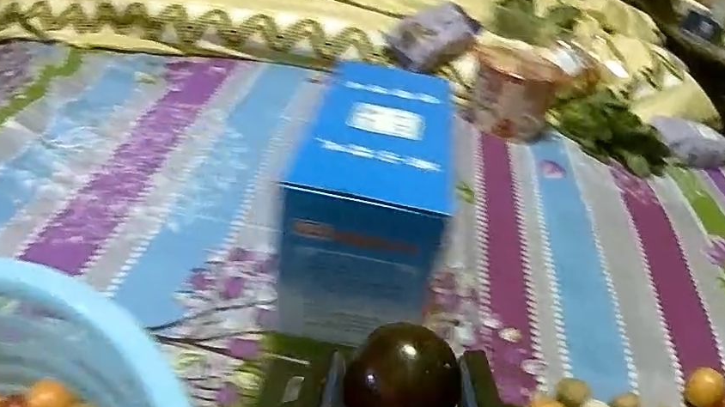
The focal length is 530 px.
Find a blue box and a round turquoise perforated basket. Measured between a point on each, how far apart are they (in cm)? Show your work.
Blue box: at (367, 188), depth ≈ 24.5 cm
Round turquoise perforated basket: at (4, 324), depth ≈ 27.5 cm
Gap across the image ≈ 26.4 cm
Depth gap = 27.5 − 24.5 = 3.0 cm
Distance = √(gap across the image² + depth gap²) = √(26.4² + 3.0²) = 26.6 cm
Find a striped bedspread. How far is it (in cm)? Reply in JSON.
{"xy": [129, 173], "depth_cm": 52.1}
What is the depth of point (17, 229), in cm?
41.6
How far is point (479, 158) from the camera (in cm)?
67.0
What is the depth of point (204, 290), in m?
0.419
